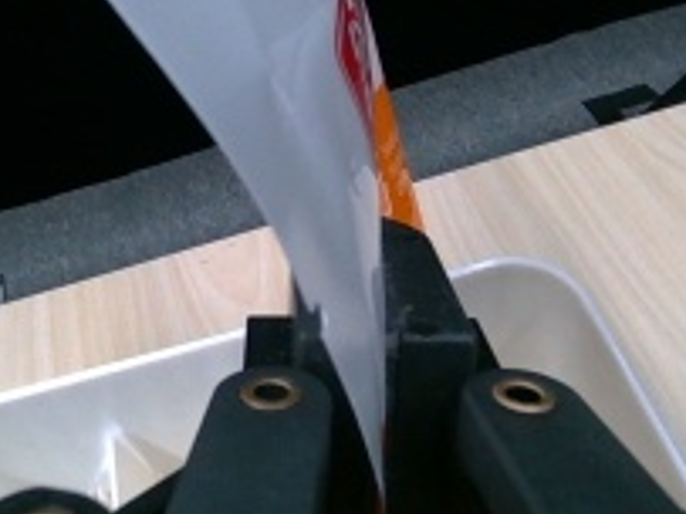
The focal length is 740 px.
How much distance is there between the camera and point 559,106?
3.863ft

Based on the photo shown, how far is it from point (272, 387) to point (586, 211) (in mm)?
345

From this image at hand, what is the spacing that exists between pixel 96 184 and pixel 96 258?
0.388 ft

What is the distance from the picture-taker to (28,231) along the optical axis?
1197mm

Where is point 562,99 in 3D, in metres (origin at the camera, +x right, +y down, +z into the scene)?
(0.345, -0.251, 1.187)

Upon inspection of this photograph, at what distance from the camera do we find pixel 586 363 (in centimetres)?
25.6

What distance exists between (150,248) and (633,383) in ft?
3.28

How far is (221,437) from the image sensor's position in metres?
0.07

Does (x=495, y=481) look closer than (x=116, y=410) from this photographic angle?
Yes

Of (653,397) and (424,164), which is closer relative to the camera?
(653,397)

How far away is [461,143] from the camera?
1.15m

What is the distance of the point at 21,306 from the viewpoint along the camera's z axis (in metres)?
0.39

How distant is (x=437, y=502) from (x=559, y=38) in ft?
4.05

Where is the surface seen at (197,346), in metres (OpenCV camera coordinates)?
(-0.050, 0.030, 0.248)

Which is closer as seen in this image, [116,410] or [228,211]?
[116,410]

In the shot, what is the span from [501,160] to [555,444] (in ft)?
1.20

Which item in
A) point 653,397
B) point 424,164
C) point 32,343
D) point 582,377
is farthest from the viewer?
point 424,164

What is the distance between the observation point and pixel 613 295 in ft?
1.18

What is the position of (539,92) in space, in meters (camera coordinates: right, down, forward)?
(0.312, -0.265, 1.200)

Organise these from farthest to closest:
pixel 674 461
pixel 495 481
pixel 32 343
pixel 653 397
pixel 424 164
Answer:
pixel 424 164
pixel 32 343
pixel 653 397
pixel 674 461
pixel 495 481

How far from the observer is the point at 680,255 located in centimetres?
36.9

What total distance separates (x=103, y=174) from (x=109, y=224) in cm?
10.4

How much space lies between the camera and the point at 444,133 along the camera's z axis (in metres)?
1.16
